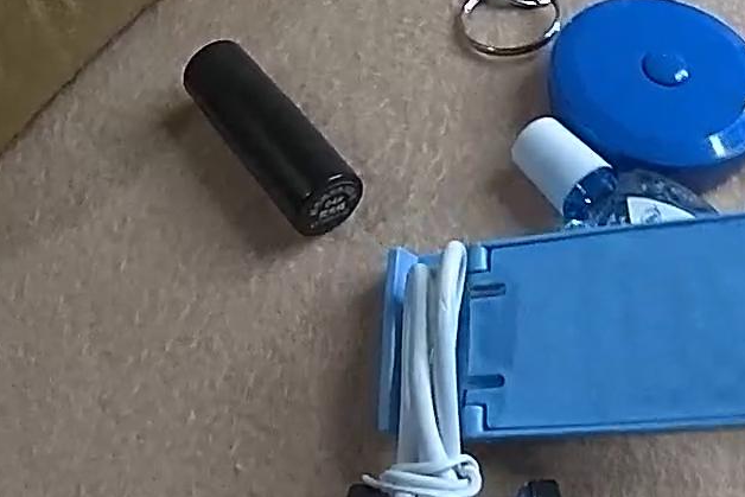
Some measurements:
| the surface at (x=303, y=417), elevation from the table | 0.0 cm. |
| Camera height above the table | 13.0 cm. |
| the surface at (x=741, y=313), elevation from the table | 2.7 cm. |
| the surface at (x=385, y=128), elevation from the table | 0.0 cm. |
